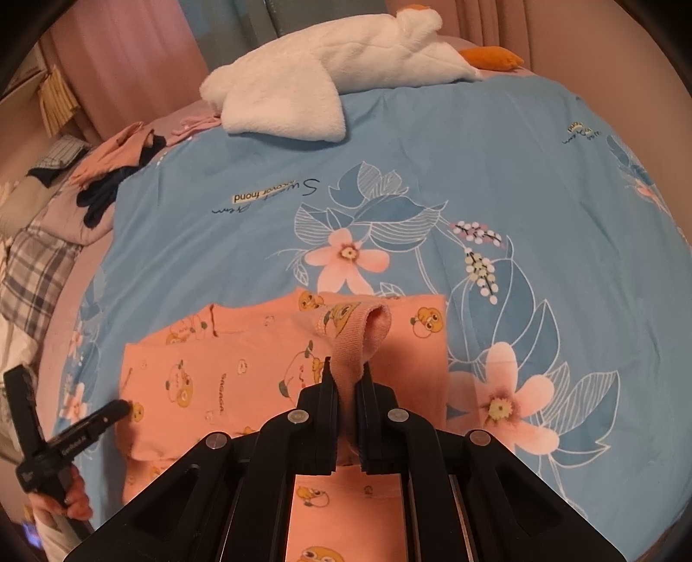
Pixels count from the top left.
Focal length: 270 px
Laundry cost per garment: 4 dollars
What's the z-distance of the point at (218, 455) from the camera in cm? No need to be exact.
6
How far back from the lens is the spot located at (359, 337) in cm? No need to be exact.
11
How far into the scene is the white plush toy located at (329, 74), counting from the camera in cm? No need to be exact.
33
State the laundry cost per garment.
The laundry cost per garment is 4 dollars.
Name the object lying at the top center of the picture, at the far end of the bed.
a white plush toy
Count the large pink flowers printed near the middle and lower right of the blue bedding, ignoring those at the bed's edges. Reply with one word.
Two
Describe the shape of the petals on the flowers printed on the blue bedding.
The petals are rounded and elongated, like ovals.
